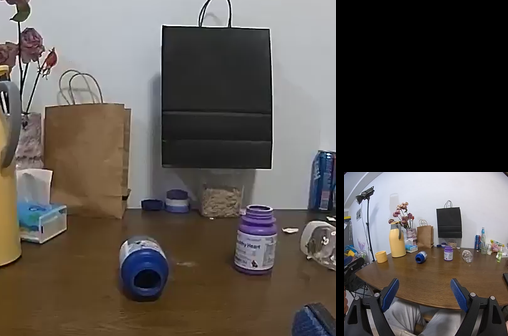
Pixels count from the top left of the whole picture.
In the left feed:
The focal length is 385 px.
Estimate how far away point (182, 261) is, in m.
0.613
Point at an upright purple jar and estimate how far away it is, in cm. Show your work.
Location: (255, 240)
Endpoints: (252, 275), (260, 205)
Apparent size = sqrt((260 - 252)^2 + (275 - 205)^2) = 70 px
Real size: about 10.7 cm
Distance from the camera = focal length * real size / apparent size = 385 * 10.7 / 70 = 58.9 cm
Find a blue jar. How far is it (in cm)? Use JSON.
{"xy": [144, 267], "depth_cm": 46.4}
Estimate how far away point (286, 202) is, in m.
0.990
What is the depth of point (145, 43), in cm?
90.6
